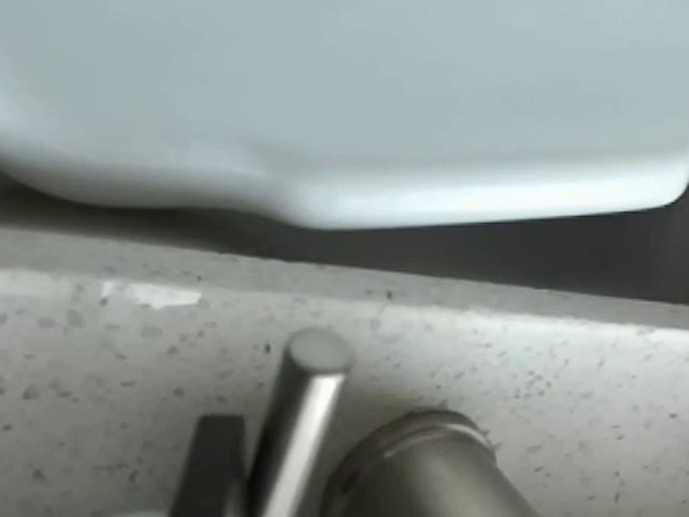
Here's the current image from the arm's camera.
viewer distance to the point at [597, 195] (cm): 28.8
depth at the point at [138, 7] (cm): 29.4
depth to the point at [507, 335] (cm): 26.6
the point at [151, 285] range from camera (cm): 21.2
the point at [673, 359] camera distance (cm): 30.2
